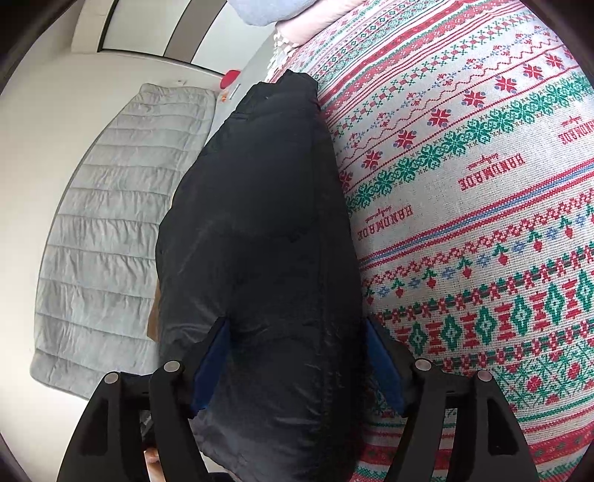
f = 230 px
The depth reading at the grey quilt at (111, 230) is 0.642 m.
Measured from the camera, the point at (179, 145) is 0.899 m away.
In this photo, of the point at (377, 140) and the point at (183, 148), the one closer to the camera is the point at (377, 140).
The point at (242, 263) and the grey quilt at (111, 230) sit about 0.842 m from each other.
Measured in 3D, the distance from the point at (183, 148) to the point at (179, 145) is 0.037 m.
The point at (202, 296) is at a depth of 0.141 m.
